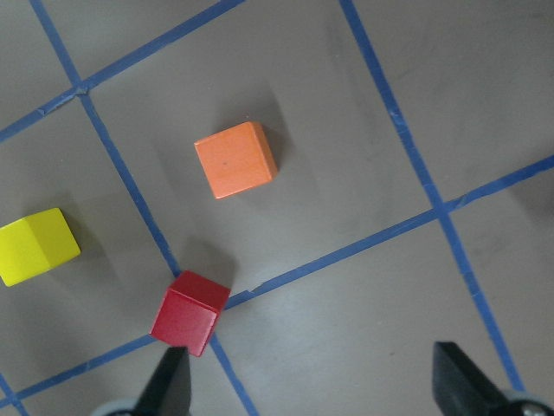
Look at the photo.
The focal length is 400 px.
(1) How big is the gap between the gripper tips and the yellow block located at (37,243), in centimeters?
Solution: About 28.6 centimeters.
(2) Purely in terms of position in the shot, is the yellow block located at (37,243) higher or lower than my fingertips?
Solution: The yellow block located at (37,243) is higher in the shot.
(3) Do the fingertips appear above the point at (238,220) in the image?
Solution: No.
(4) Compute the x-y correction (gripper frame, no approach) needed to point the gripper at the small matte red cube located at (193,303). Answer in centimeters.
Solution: The gripper should go 8.4 centimeters left and 4.2 centimeters down.
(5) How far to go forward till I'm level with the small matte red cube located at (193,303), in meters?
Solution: 0.175 meters.
